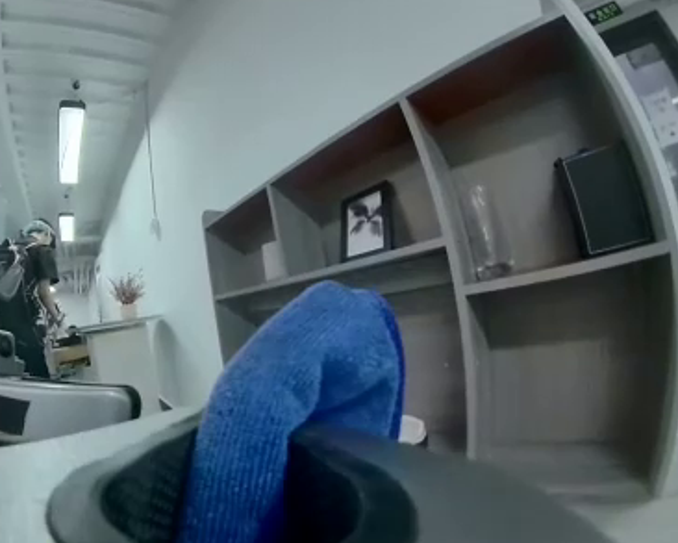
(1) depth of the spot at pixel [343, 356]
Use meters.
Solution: 0.099 meters
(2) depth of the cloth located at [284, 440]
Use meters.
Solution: 0.075 meters
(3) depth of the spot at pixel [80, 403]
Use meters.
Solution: 0.093 meters
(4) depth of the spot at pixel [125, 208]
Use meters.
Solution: 2.039 meters
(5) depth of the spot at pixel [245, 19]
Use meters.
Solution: 0.819 meters
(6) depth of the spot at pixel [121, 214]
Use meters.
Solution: 2.123 meters
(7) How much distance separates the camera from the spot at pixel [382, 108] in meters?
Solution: 0.407 meters
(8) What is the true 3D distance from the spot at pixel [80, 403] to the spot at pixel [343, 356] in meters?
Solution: 0.133 meters
